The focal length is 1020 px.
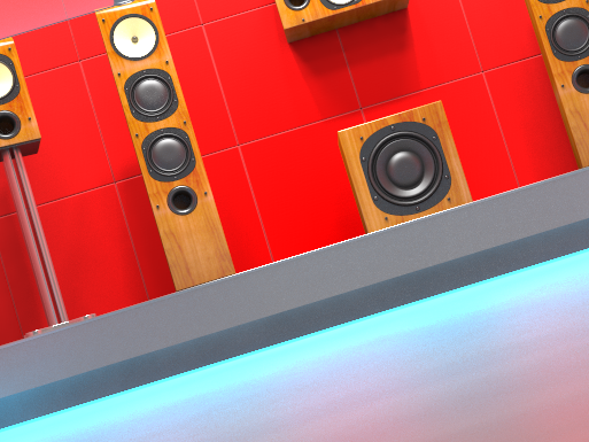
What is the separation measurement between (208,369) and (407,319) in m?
0.80

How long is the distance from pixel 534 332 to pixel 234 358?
1.89m

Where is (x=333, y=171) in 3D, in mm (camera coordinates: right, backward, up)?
(153, -3957, 192)

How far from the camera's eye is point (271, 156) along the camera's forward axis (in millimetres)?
3971

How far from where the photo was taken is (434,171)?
10.9 feet

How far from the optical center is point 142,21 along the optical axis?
347 cm

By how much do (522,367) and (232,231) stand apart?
285 cm

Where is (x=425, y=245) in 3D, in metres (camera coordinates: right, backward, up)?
(0.41, -3.14, -0.07)

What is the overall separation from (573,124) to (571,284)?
1.43 m

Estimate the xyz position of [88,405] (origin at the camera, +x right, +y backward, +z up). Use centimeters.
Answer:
(-62, -315, -56)

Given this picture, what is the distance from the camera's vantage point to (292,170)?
3.97 metres

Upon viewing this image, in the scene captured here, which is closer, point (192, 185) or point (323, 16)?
point (192, 185)

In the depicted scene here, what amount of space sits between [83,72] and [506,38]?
65.7 inches

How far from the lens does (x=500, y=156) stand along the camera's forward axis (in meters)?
3.92

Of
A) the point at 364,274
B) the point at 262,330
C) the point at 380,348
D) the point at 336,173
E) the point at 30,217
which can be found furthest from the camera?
the point at 336,173

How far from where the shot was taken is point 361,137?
333cm

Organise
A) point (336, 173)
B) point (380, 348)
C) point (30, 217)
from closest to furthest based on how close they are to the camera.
point (380, 348)
point (30, 217)
point (336, 173)

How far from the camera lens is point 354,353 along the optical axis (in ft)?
6.82

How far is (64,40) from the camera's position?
13.2 feet

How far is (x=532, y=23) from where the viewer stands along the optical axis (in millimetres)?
3645

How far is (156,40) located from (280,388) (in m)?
1.94

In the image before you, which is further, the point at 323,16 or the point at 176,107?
the point at 323,16

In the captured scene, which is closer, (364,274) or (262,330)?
(364,274)
